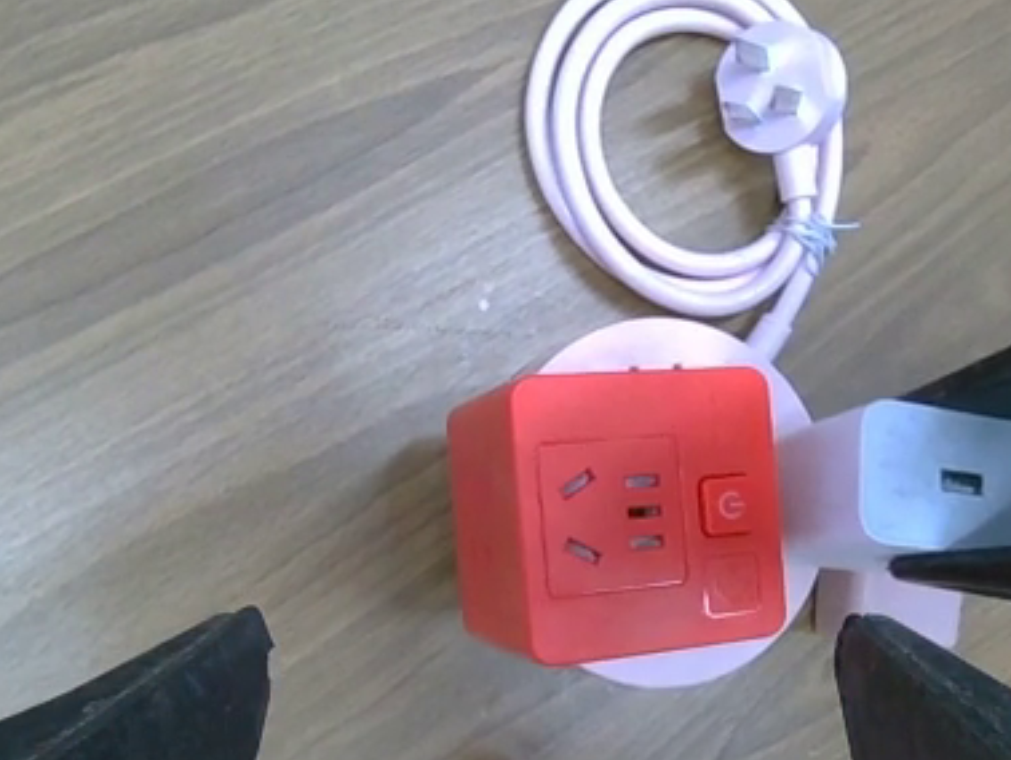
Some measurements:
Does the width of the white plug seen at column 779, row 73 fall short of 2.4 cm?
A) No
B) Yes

A

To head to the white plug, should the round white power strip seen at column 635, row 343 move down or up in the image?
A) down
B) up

B

